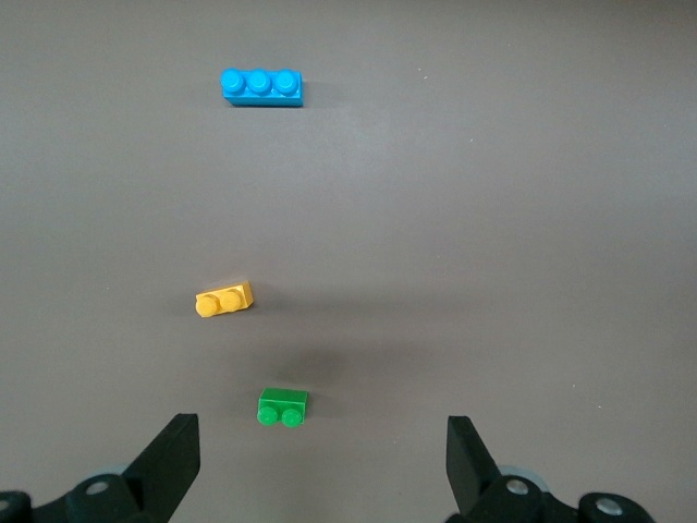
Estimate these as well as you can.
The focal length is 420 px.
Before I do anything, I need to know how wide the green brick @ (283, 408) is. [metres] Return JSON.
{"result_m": 0.064}
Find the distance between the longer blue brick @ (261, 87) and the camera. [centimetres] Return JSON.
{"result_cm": 50.2}
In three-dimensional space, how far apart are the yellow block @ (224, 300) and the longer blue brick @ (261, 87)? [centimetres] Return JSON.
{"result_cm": 26.4}
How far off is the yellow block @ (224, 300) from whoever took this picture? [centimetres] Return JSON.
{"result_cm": 53.4}
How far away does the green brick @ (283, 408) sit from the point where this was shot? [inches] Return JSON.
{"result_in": 22.2}
